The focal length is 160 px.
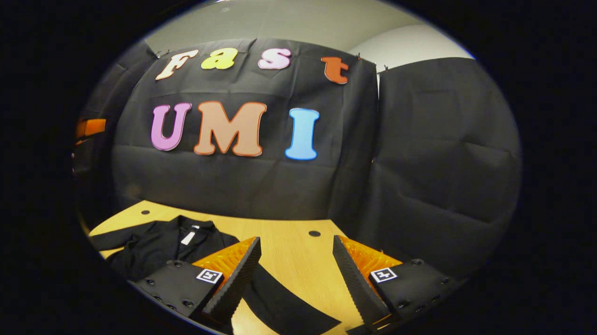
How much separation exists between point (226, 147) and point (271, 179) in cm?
31.0

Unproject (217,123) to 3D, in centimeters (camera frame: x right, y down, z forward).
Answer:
(-42.5, -27.5, 72.2)

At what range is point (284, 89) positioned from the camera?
0.803 metres

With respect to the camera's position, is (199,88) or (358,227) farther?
(358,227)

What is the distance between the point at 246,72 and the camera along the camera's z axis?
738 mm

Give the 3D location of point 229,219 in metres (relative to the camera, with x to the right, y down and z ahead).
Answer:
(-0.339, 0.280, 0.668)

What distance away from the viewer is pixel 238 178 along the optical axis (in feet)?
2.515

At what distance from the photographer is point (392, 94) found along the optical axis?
0.890m

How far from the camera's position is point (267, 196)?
2.647ft

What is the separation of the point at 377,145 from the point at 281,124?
675 millimetres

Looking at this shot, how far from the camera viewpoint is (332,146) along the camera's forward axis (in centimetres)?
88.6

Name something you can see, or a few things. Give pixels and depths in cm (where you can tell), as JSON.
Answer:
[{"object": "garment", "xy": [154, 247]}, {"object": "table", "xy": [287, 252], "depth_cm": 46.3}]

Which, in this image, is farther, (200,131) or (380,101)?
(380,101)

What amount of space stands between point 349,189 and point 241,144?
2.331 feet

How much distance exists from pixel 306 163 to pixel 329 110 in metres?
0.403

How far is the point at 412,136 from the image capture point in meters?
0.744

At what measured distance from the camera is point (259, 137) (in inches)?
30.94
